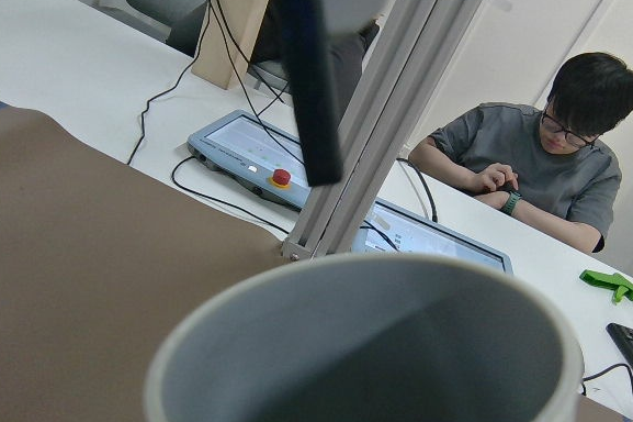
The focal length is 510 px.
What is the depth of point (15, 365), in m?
0.346
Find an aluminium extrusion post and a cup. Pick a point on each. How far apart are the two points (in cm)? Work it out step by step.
Aluminium extrusion post: pixel (436, 7), depth ≈ 41.0 cm
Cup: pixel (368, 376), depth ≈ 14.8 cm
Offset in the image plane ≈ 23.7 cm
Depth offset = 41.0 − 14.8 = 26.2 cm
Total distance = √(offset in the image plane² + depth offset²) = √(23.7² + 26.2²) = 35.3 cm
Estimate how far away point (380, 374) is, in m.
0.148
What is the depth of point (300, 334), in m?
0.141
